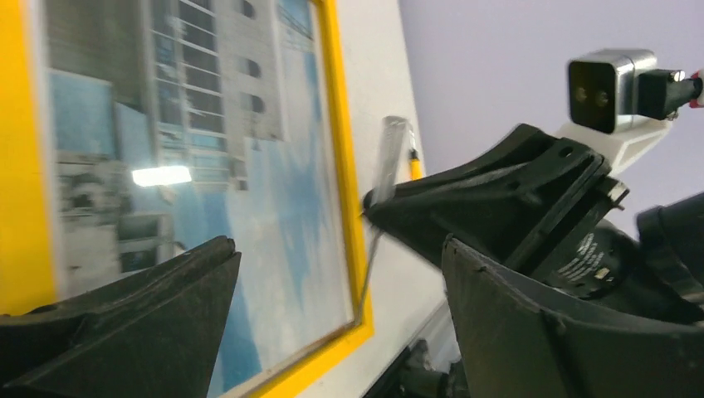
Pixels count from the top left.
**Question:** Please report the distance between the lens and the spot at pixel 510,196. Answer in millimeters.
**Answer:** 197mm

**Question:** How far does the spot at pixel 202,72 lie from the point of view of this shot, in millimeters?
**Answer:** 296mm

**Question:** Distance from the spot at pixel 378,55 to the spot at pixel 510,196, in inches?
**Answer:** 18.4in

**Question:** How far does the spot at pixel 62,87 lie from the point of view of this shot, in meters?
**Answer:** 0.211m

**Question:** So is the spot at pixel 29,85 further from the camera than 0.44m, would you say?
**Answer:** no

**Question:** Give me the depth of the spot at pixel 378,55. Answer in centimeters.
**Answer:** 59.5cm

